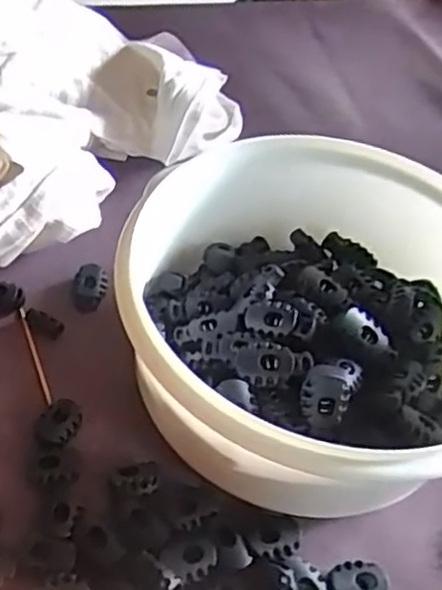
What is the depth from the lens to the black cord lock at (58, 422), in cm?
29.0
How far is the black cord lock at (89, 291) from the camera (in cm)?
33.7
